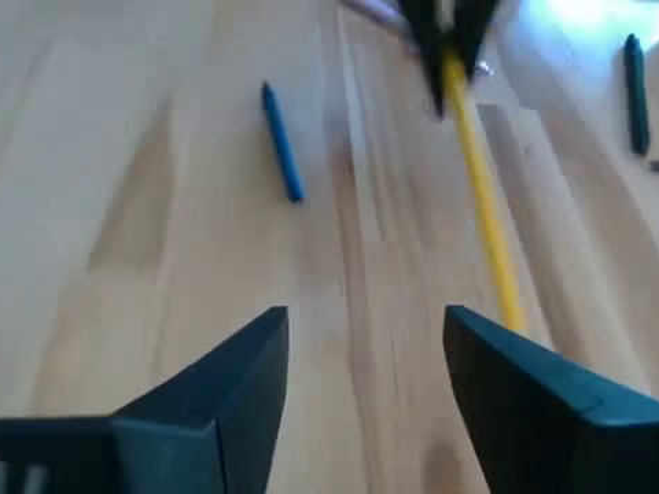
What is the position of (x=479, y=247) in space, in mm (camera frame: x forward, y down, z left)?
(228, 0, -77)

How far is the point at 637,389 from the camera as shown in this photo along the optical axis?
20.1cm

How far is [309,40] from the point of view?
0.294 m

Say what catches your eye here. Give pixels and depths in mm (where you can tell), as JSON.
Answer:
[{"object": "pencil", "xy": [486, 221]}, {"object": "blue crayon", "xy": [282, 142], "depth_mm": 237}]

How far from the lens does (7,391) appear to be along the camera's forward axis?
160 mm

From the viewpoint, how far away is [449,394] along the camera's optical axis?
0.186 m

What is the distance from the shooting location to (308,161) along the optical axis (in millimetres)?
240

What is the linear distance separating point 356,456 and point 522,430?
0.364ft

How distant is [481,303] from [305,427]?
100mm

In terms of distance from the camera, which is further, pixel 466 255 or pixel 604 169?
pixel 604 169

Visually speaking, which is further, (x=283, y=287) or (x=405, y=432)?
(x=283, y=287)

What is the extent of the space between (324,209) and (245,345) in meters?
0.149

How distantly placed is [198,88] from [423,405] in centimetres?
20.7

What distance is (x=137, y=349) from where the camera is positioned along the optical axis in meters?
0.175

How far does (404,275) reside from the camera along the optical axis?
8.37 inches

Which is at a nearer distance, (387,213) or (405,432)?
(405,432)

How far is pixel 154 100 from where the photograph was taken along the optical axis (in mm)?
245

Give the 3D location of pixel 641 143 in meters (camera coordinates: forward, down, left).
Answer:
(0.287, -0.068, -0.204)
